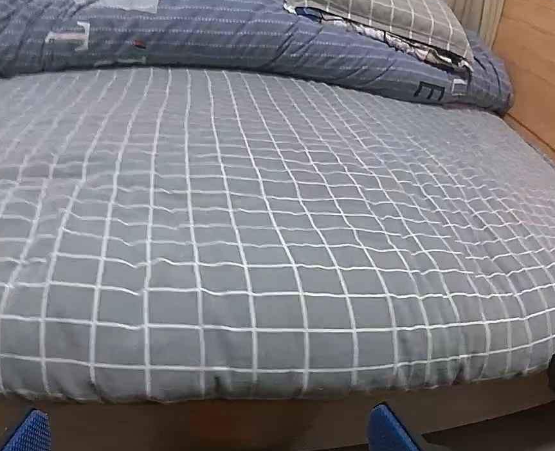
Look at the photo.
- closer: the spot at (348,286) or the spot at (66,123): The spot at (348,286).
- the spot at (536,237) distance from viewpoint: 0.611 meters.
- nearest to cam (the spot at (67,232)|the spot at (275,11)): The spot at (67,232).
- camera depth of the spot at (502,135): 1.193 meters.
